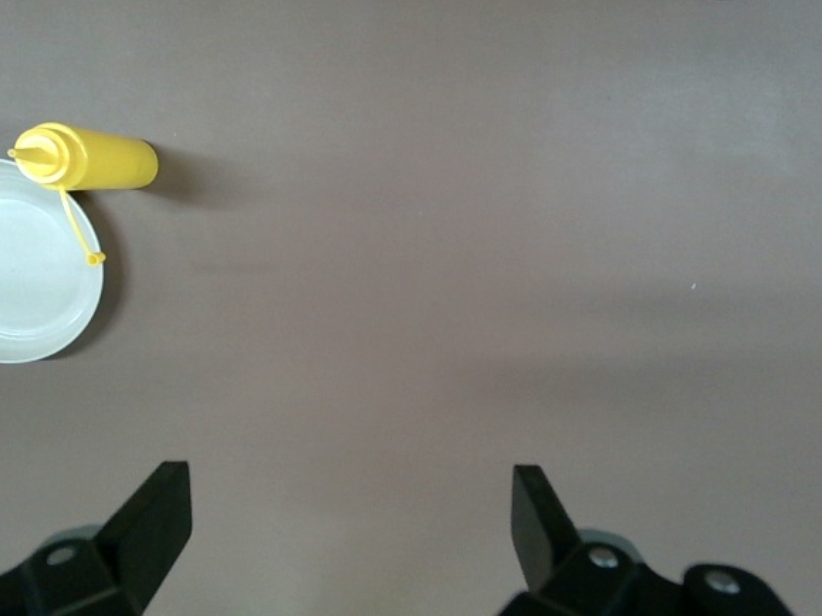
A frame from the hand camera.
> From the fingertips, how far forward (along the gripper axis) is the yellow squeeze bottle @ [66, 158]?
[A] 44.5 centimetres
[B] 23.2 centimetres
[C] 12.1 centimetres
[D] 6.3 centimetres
B
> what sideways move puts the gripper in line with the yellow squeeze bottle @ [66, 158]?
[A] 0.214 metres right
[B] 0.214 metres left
B
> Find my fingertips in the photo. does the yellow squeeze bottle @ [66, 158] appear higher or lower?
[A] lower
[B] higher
B
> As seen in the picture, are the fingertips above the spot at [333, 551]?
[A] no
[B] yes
B
